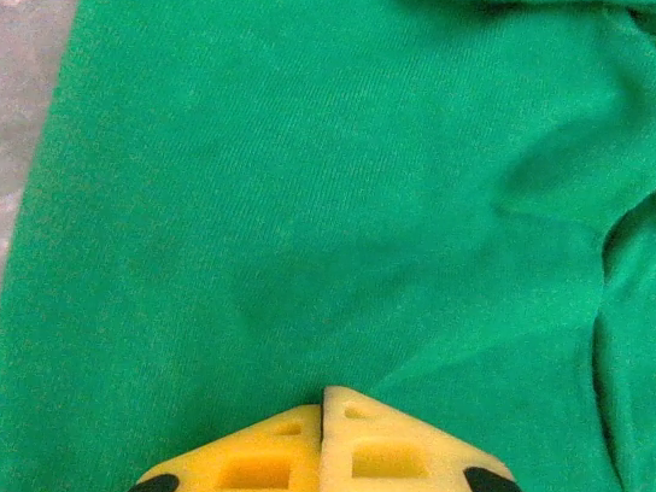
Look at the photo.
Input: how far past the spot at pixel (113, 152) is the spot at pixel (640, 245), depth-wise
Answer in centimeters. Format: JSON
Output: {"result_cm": 4}
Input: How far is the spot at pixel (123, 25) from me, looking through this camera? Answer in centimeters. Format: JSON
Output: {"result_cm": 9}
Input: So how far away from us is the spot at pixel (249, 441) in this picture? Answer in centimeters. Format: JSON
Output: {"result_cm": 7}
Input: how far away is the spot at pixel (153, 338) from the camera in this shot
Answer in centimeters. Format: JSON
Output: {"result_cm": 9}
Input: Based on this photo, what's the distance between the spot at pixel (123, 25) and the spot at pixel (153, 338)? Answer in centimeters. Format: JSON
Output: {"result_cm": 6}
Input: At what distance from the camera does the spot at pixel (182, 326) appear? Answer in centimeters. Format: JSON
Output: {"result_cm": 9}
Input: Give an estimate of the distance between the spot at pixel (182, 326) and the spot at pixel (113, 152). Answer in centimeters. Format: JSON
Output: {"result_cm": 3}
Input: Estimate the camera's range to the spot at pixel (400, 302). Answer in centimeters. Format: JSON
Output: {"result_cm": 10}
